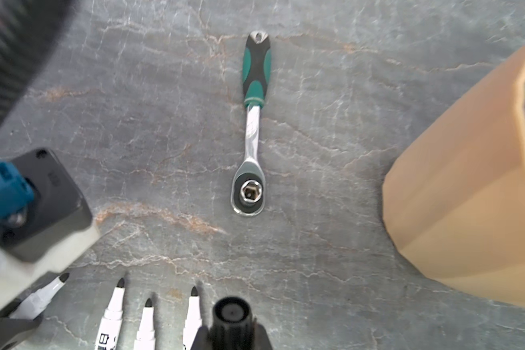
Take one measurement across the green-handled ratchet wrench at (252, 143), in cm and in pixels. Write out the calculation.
Actual size ≈ 15.8 cm
Edge pixels: (245, 216), (263, 31)
Size in pixels = √((263 − 245)² + (216 − 31)²) = 186 px
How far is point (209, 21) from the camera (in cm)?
25.8
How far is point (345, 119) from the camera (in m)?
0.238
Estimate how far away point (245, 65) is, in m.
0.234
